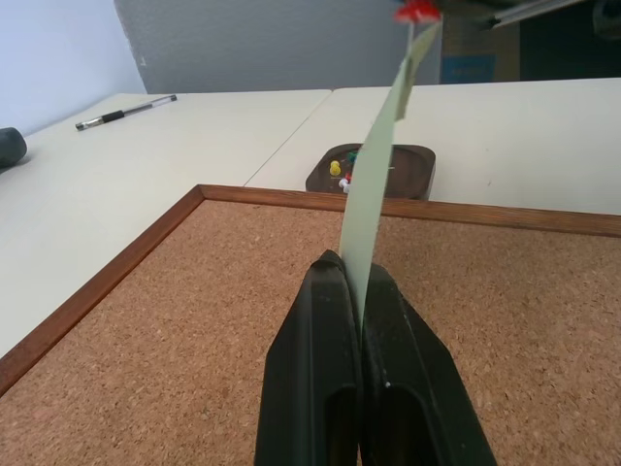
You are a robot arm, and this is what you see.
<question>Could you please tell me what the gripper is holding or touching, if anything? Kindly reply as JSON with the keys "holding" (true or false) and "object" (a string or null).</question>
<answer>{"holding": true, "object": "pale green slip of paper"}</answer>
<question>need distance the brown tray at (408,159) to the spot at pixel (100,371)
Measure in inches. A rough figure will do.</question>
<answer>~9 inches.</answer>
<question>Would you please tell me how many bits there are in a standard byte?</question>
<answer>Eight bits</answer>
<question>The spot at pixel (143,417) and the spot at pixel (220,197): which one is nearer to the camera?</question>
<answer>The spot at pixel (143,417).</answer>
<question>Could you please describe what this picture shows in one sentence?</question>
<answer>A black gripper holds a pale green slip of paper over a wood-framed cork board on a white table, with a red pushpin near the top of the paper and a small dark tray of colourful pins and a pen in the background.</answer>
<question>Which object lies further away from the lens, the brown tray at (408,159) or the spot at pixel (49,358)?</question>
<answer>The brown tray at (408,159).</answer>
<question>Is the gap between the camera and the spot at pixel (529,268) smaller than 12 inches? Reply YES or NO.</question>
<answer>YES.</answer>
